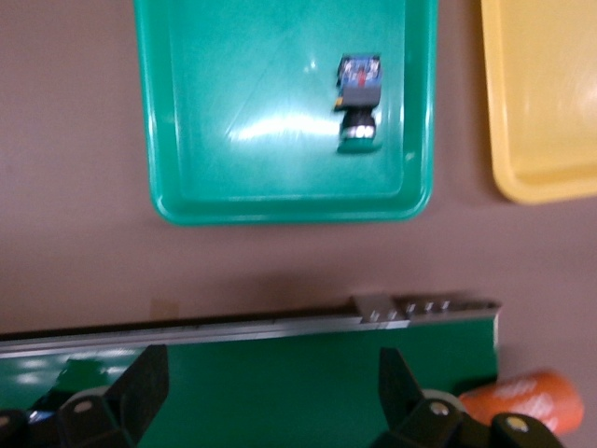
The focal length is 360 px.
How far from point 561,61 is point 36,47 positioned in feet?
1.562

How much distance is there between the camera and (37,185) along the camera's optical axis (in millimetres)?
347

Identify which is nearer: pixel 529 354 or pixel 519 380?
pixel 519 380

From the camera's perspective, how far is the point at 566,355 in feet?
1.210

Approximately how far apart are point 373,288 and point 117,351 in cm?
23.7

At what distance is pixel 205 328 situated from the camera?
320mm

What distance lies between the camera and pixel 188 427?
1.007 feet

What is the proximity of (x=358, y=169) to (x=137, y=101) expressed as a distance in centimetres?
21.6

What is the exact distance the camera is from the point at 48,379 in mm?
300

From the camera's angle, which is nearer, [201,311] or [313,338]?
[313,338]

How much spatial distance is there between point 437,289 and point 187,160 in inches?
10.79

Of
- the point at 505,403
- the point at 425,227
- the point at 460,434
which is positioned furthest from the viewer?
the point at 425,227

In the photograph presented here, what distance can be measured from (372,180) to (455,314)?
0.138 metres

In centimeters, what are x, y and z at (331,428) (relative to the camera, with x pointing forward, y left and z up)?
(30.7, -2.6, -17.4)

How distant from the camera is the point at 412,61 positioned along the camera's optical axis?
0.318 m

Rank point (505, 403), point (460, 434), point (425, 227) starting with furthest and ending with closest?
point (425, 227) > point (505, 403) > point (460, 434)

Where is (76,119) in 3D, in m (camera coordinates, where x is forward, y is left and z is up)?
(0.336, 0.211, 0.100)

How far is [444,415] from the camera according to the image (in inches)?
3.94

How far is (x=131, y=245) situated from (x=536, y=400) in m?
0.381

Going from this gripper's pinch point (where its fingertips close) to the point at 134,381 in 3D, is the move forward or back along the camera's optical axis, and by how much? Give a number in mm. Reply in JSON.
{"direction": "back", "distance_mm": 43}

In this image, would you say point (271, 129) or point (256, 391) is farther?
point (271, 129)

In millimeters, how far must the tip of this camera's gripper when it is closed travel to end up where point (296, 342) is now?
136

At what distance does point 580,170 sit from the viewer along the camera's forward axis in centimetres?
33.3

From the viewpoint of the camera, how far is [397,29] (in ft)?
1.057

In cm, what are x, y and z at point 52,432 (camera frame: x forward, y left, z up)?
(9.9, 6.8, -5.7)

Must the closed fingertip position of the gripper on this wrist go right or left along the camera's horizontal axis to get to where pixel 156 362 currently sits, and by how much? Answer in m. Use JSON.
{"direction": "left", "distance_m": 0.045}

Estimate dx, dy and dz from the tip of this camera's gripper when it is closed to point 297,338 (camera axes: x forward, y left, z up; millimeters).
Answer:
(131, -8, -32)
